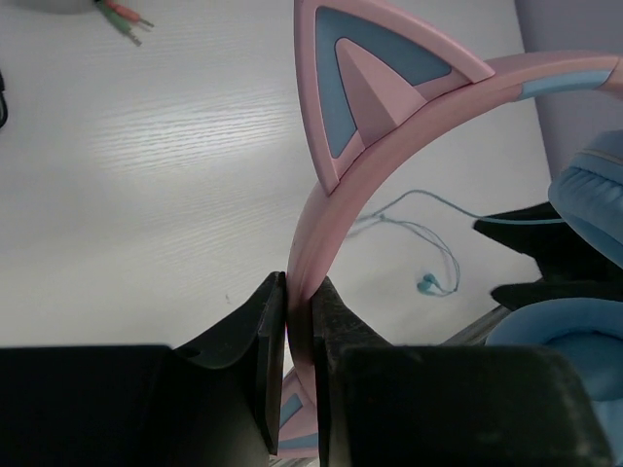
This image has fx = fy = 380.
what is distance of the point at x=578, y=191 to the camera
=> Around 13 cm
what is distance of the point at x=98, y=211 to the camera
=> Around 35 cm
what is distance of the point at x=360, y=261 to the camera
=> Around 50 cm
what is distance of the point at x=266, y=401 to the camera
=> Around 9 cm
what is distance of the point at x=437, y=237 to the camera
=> Around 57 cm
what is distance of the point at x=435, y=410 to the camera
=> Around 3 cm
